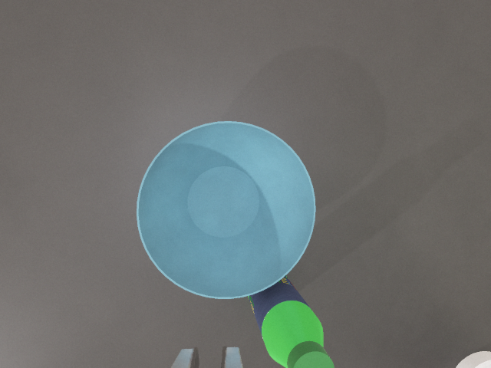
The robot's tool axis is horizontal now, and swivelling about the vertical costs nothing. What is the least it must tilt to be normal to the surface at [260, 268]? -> 26°.
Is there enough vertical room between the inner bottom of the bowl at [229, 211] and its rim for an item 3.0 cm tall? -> Yes.
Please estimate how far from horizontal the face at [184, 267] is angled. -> 64°.
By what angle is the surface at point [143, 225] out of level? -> 79°.
